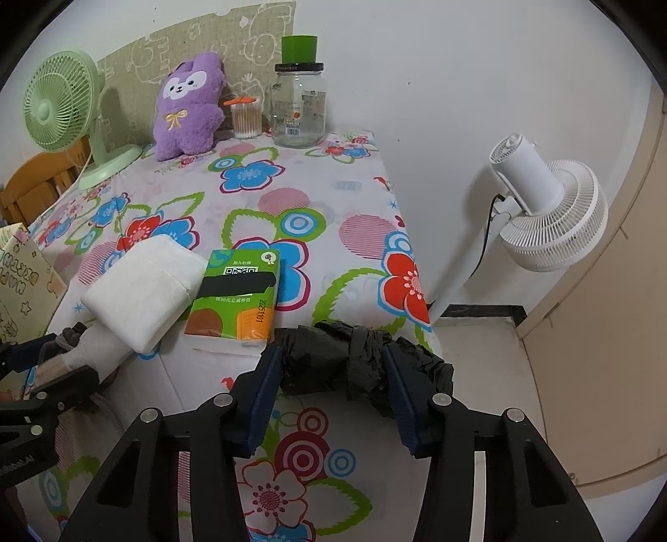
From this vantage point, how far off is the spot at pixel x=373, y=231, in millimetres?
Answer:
234
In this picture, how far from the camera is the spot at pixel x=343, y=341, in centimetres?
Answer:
12.7
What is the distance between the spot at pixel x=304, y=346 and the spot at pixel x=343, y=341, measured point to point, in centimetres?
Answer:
2.0
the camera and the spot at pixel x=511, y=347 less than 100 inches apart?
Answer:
Yes
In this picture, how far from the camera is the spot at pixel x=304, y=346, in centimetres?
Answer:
12.2
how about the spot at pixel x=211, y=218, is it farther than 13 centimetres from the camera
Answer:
Yes
